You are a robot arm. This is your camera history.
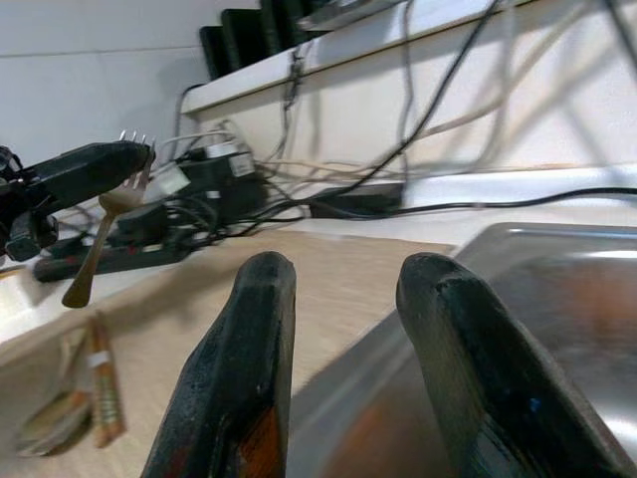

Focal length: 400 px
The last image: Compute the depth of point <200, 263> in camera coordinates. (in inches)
20.4 in.
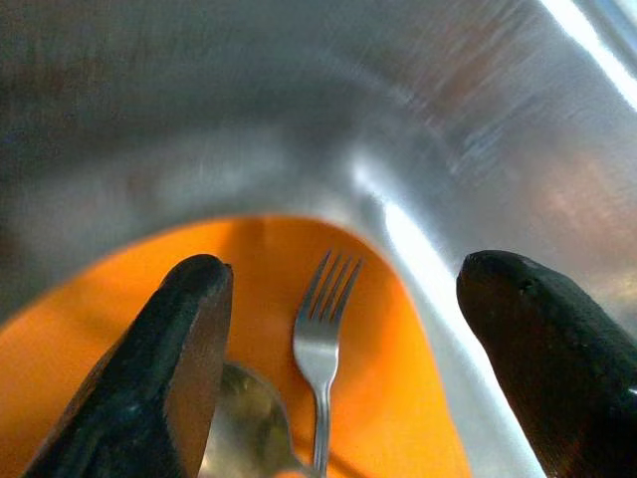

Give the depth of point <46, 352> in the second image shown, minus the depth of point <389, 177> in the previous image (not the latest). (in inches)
-17.0 in.
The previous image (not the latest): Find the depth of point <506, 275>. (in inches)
12.9 in.
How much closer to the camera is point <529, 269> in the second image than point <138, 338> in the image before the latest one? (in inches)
10.6 in.
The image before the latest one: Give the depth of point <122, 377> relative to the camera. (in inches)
11.5 in.
